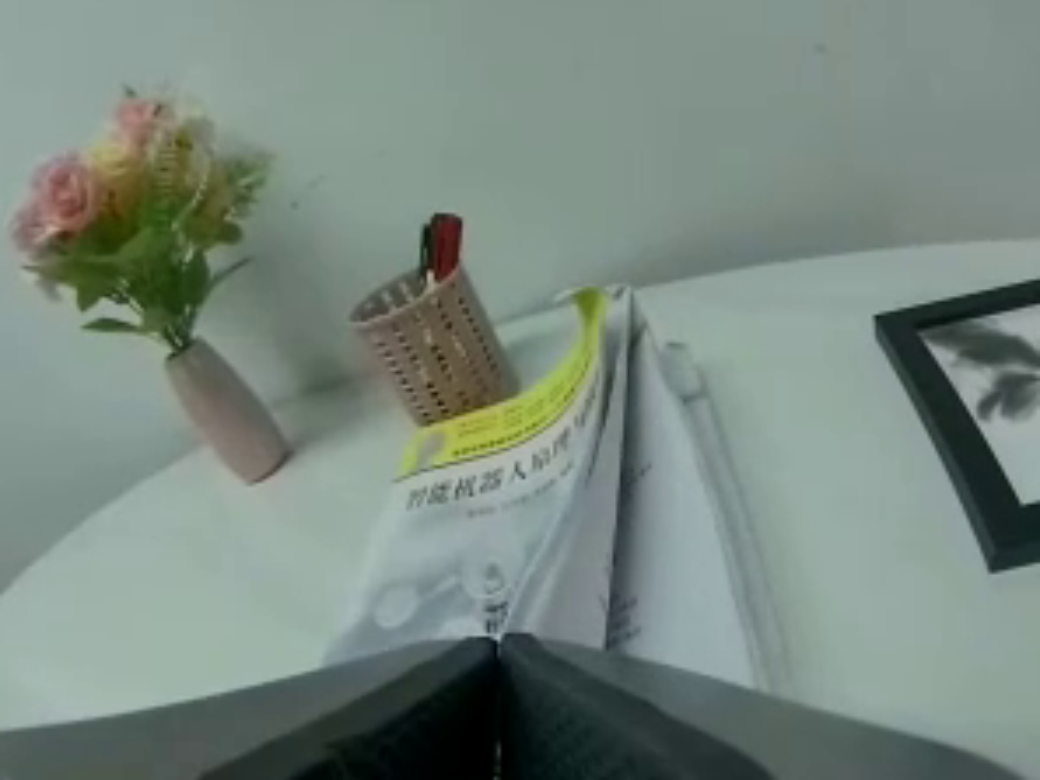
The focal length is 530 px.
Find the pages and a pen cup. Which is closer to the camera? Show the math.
Pages: pixel (684, 522), depth: about 20.1 cm
Pen cup: pixel (428, 344), depth: about 33.7 cm
Depths: 20.1 < 33.7
Closer to the camera: pages
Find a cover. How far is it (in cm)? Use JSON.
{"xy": [495, 477], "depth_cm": 27.9}
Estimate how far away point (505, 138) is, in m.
0.404
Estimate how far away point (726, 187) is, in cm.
40.1
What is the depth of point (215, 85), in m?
0.399
